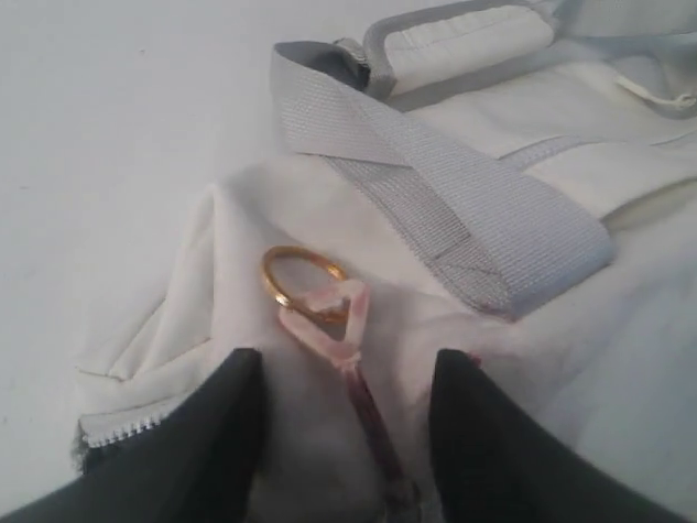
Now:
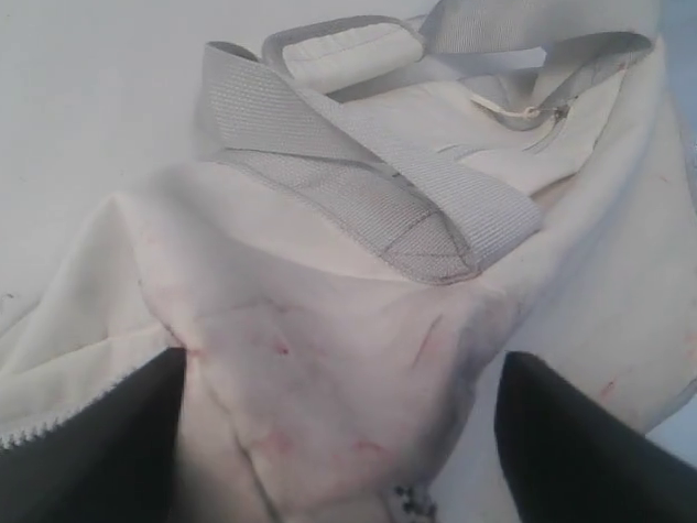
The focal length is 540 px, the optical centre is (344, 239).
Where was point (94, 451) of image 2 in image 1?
on the gripper
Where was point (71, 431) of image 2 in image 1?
on the gripper
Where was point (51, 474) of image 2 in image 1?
on the gripper
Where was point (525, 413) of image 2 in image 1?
on the gripper
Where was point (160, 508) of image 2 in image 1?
on the gripper
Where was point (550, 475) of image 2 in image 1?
on the gripper
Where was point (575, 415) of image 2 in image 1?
on the gripper
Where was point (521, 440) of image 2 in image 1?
on the gripper
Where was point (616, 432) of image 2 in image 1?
on the gripper
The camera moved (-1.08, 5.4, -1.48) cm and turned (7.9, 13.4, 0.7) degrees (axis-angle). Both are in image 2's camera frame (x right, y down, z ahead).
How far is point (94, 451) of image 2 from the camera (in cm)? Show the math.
Same point in image 1: it moves with the camera, so can't triangulate
Estimated depth ≈ 7.5 cm
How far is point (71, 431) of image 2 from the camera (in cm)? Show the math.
Same point in image 1: it moves with the camera, so can't triangulate
Estimated depth ≈ 8.0 cm
